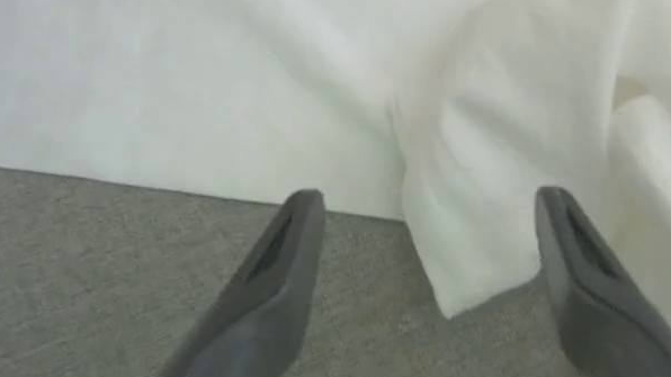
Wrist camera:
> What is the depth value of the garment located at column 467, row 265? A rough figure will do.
15 cm.
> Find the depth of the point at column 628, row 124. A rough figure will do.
13 cm.
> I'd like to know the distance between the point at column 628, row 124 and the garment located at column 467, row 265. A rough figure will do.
5 cm.
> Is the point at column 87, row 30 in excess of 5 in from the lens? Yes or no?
Yes.
